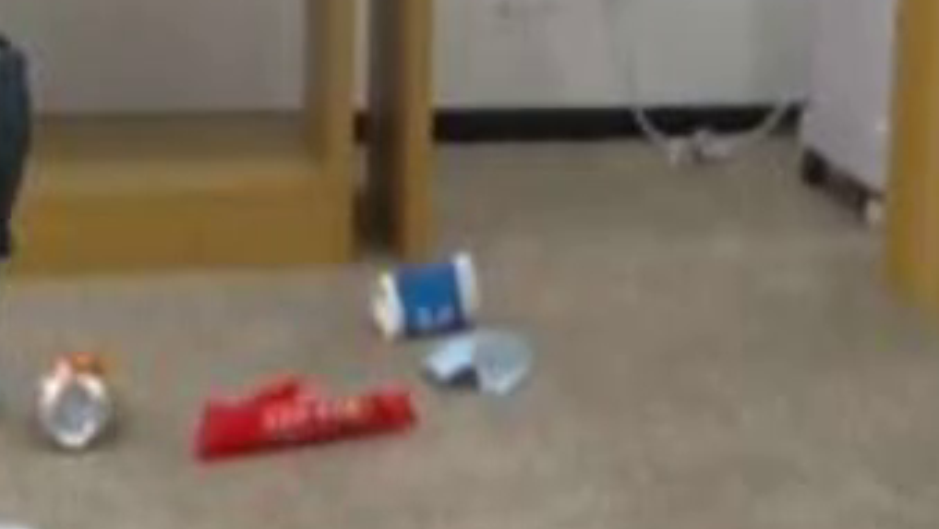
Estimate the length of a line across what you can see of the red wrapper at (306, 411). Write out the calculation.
True size ≈ 21.6 cm
Opposite edges: (199, 428), (410, 396)
Size in pixels = √((410 − 199)² + (428 − 396)²) = 213 px
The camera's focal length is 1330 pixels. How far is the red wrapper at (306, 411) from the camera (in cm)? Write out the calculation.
Depth = focal length × true size / size in pixels = 1330 × 21.6 / 213 = 134.9 cm
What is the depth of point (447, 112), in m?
2.460
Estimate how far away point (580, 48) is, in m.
2.511
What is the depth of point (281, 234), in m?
1.796
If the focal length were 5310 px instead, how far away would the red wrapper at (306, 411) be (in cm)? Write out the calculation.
Depth = focal length × true size / size in pixels = 5310 × 21.6 / 213 = 538.5 cm
